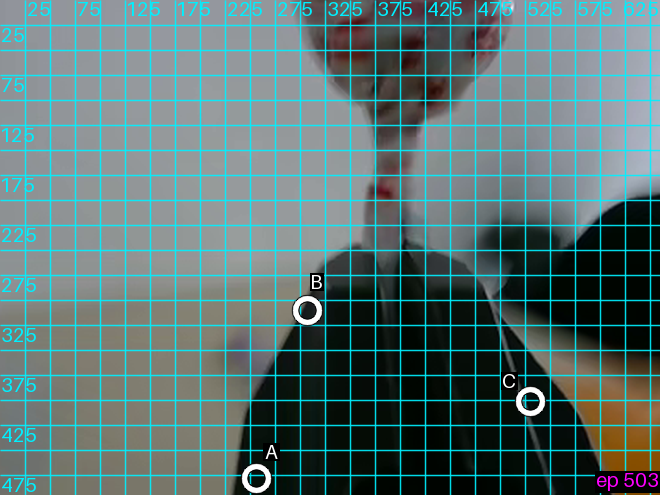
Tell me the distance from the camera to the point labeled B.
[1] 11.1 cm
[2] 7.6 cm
2
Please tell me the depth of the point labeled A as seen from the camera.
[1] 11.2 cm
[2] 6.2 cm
2
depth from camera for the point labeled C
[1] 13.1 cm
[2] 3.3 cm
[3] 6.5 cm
3
